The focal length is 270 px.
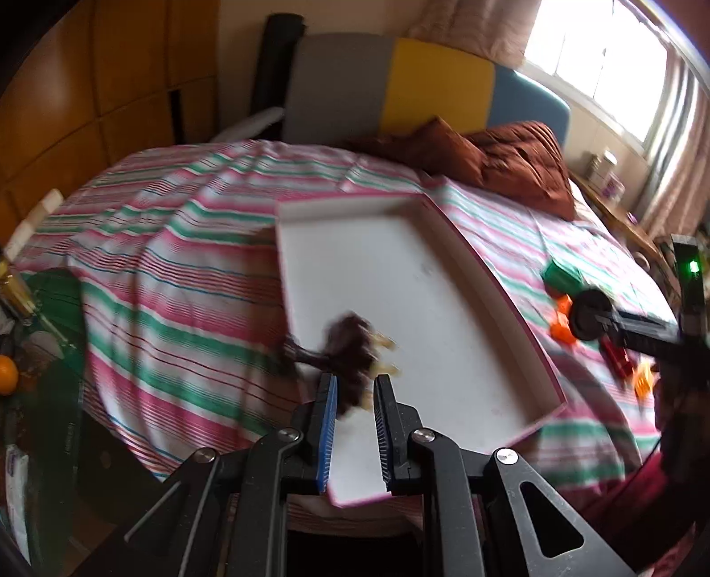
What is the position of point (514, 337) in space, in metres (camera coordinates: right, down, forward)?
(0.145, 0.042, 0.217)

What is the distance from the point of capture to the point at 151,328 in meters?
0.192

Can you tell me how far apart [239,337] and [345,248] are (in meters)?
0.142

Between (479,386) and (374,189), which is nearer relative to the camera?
(479,386)

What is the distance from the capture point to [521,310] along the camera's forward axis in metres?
0.264

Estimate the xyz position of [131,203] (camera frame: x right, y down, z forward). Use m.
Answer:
(-0.375, -0.154, 0.332)

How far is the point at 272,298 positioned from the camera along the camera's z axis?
235mm

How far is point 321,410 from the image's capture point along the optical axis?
8.5 cm

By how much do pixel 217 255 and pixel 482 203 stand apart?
42.1 cm

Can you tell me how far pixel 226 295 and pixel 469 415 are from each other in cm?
23.0

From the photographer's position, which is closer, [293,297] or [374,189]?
[293,297]

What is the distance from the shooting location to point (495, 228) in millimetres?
380

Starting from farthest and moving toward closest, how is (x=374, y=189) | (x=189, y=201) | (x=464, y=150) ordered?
(x=464, y=150) → (x=374, y=189) → (x=189, y=201)

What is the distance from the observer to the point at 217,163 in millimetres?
431

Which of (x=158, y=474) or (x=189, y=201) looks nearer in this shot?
(x=158, y=474)

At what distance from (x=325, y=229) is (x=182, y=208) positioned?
0.204 metres

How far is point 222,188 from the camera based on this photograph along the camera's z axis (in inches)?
14.59

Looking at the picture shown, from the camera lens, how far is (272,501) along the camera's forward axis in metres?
0.046

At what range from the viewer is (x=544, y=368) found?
181mm

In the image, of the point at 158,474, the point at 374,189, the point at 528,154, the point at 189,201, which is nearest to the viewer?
the point at 158,474

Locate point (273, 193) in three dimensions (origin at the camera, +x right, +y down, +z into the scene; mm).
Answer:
(-115, -139, 366)

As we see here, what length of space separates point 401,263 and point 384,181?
20.3 centimetres

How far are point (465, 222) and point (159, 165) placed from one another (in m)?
0.636
